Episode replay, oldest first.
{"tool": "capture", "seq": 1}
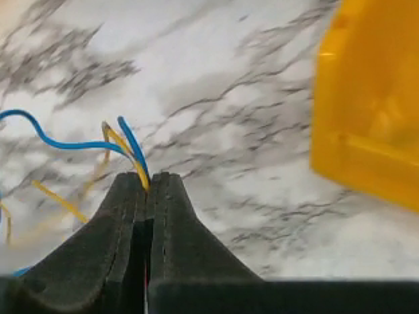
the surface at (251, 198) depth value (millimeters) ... 299
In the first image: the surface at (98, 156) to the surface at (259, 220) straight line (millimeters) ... 123
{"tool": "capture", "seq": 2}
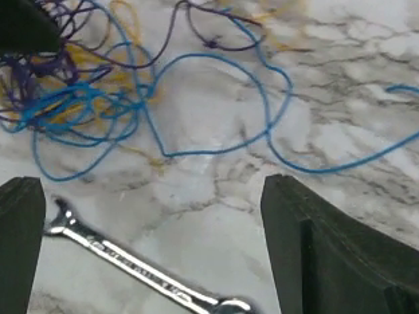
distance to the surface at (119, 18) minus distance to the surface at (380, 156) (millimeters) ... 60
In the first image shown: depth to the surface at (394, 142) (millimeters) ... 274
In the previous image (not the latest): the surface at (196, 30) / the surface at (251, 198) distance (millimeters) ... 122
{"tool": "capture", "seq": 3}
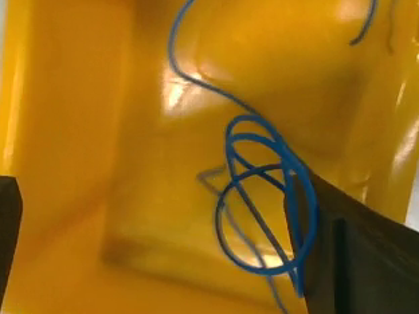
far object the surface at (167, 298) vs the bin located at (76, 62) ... surface at (167, 298)
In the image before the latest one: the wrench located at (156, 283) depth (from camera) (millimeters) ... 294
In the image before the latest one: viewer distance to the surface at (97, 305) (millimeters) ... 301
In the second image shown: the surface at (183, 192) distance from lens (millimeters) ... 304
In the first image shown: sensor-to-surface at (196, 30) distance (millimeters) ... 347
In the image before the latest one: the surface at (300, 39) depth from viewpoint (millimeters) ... 309
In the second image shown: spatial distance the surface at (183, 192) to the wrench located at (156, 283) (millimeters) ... 52
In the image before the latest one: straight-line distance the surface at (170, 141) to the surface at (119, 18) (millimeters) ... 95
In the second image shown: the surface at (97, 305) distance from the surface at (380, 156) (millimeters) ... 176
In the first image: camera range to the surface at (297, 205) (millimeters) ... 286
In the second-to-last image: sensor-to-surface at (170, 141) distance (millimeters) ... 314
